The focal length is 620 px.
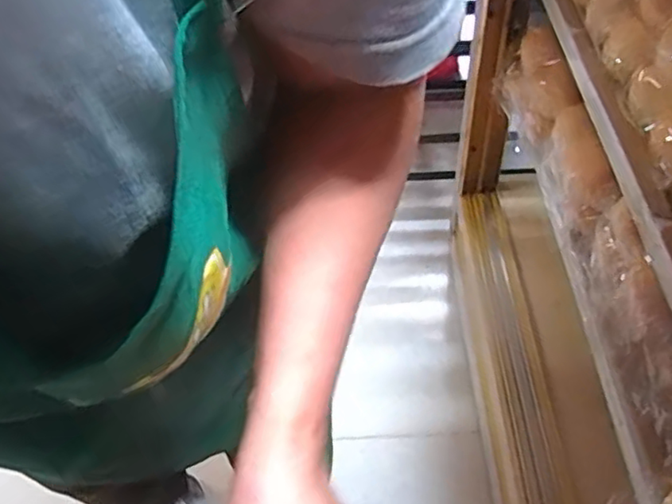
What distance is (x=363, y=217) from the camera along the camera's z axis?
0.31 meters

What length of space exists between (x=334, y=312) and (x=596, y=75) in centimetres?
53.8

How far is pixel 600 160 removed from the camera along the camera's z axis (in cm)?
70.6

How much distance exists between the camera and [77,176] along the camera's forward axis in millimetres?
188

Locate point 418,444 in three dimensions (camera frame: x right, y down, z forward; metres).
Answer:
(0.139, 0.325, 1.004)

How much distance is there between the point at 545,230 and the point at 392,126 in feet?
2.80

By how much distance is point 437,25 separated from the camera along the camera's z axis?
0.23m

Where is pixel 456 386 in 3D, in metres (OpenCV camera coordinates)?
(0.212, 0.237, 1.051)

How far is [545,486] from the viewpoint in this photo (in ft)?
2.57

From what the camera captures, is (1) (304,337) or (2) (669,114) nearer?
(1) (304,337)

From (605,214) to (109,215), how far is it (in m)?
0.63

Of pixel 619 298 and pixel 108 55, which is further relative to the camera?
pixel 619 298

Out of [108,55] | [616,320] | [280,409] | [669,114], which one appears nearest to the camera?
[108,55]

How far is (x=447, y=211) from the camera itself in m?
1.29

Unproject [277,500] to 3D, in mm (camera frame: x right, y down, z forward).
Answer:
(-29, 122, 294)

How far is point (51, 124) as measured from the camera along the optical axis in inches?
6.71

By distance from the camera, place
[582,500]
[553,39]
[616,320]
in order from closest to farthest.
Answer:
[616,320]
[582,500]
[553,39]

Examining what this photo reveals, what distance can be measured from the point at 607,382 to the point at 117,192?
610 millimetres

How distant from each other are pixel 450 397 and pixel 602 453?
31.4cm

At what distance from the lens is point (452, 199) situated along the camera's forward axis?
1.29 metres

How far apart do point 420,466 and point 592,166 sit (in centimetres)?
54.7

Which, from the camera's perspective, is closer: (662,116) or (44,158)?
(44,158)

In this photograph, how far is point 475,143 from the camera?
3.508ft
